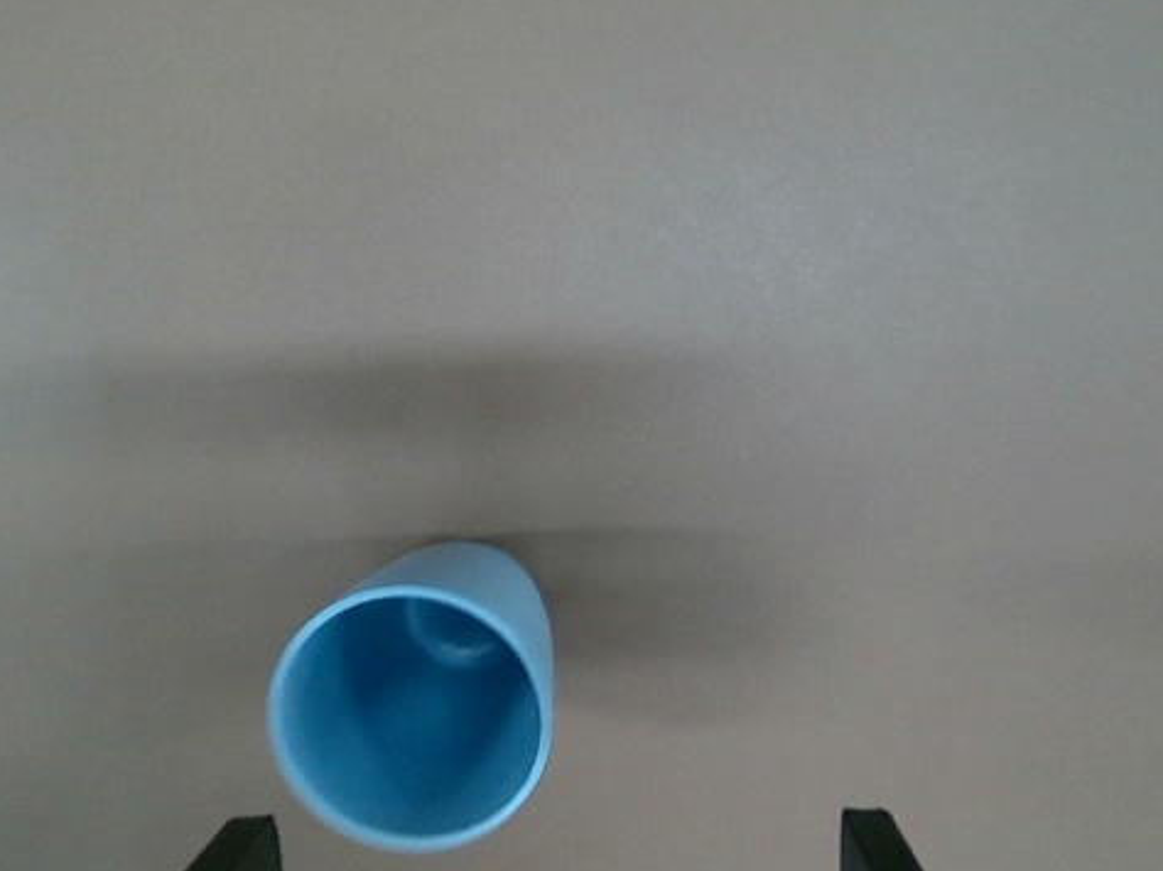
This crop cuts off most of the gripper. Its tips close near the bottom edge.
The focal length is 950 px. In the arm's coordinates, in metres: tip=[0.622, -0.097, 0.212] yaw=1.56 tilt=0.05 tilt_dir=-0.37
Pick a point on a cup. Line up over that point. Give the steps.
Cup: pixel (413, 690)
Where the gripper would land: (600, 554)
Error right in the image ≈ -0.069 m
Error up in the image ≈ -0.044 m
Image right, in the arm's axes = (cos(yaw), sin(yaw)) = (cos(1.56), sin(1.56)) = (0.011, 1.000)
Image up, in the arm's axes = (-sin(yaw), cos(yaw)) = (-1.000, 0.011)
Move = error right × image right + error up × image up = -0.069 × (0.011, 1.000) + (-0.044) × (-1.000, 0.011) = (0.043, -0.069) m
Goal = tip + move = (0.622, -0.097) + (0.043, -0.069) = (0.665, -0.166) m
Length of the move = √(0.043² + (-0.069)²) = 0.081 m
Lined up already (within 0.02 m)? 0.081 ≥ 0.02, so no
